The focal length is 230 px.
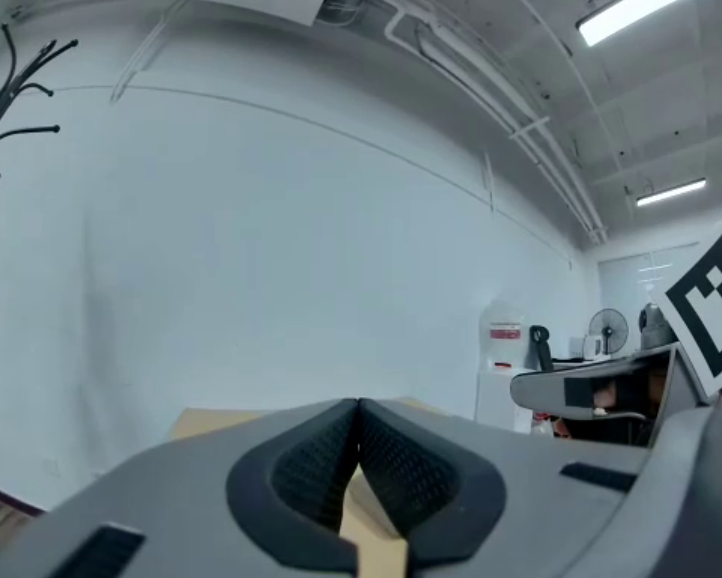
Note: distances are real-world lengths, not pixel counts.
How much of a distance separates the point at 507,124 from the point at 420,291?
187.9 cm

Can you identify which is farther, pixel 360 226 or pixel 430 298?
pixel 430 298

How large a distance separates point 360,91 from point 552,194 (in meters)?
3.70

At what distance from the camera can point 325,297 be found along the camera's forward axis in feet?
3.56

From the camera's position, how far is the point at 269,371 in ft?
3.01

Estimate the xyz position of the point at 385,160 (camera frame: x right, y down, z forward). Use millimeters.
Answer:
(166, -864, 1405)

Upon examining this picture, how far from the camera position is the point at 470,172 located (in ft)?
6.12

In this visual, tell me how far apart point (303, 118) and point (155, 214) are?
0.98 metres

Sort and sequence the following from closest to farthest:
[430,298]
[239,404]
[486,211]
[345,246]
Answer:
[239,404], [345,246], [430,298], [486,211]

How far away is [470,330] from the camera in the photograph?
152.6 centimetres

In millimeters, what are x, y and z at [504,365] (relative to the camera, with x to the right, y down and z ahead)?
(1009, 536, 1407)

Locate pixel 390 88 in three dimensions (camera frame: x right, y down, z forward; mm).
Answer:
(255, -1751, 1595)

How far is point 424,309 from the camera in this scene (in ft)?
4.45

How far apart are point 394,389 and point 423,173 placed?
1476 millimetres

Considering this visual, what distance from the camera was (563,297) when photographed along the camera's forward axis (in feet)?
8.51

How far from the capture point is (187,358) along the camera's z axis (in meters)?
0.78

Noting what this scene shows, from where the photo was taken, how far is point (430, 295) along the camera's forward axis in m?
1.39

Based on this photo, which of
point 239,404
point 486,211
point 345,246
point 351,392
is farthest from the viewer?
point 486,211

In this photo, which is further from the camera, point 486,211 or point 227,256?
point 486,211

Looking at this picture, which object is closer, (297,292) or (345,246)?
(297,292)

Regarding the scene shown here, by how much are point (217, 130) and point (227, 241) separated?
2.111ft

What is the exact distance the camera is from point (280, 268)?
3.304ft

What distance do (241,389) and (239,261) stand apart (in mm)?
552
